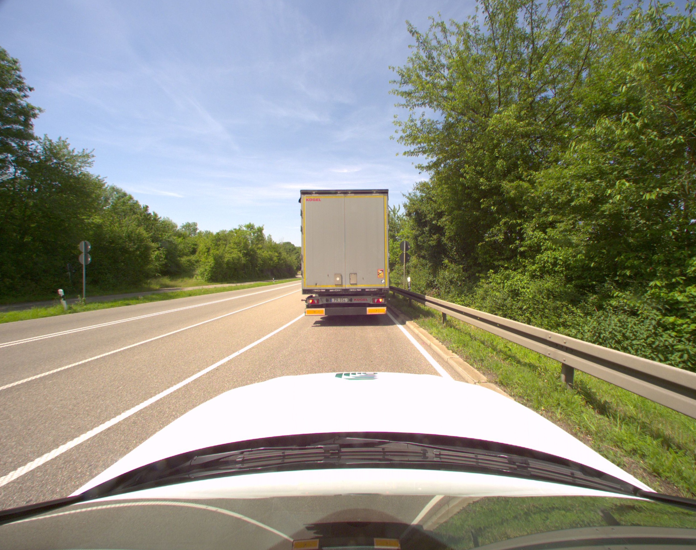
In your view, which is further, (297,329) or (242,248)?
(242,248)

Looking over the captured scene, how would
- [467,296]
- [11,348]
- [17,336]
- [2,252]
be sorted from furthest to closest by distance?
[2,252], [467,296], [17,336], [11,348]

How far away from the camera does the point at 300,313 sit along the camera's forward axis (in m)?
10.3

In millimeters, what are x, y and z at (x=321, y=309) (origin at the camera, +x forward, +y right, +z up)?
(8021, -976, -1083)

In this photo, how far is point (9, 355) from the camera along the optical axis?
5155 mm

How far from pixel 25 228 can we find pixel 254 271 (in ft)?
142

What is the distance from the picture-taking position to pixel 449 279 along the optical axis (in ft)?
42.9

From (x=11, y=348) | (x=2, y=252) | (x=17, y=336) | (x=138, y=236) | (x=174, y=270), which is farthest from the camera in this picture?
(x=174, y=270)

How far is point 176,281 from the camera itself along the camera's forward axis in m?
39.4

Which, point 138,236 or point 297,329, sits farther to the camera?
point 138,236

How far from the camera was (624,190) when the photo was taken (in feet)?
13.6

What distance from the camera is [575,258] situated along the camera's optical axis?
603 cm

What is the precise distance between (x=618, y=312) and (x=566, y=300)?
147 centimetres

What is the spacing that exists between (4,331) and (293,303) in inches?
369

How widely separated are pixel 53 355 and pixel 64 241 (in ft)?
66.2

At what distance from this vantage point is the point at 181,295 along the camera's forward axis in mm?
19338

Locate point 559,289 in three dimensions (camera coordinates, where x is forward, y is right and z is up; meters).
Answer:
(6.15, 4.87, -0.37)

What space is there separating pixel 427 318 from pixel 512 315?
8.02 feet

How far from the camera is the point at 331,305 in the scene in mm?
8553

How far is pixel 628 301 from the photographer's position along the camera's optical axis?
4.45 metres

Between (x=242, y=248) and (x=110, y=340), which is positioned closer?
(x=110, y=340)

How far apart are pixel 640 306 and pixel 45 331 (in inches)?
547

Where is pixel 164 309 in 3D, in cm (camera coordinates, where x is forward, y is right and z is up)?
(1211, -877, -167)
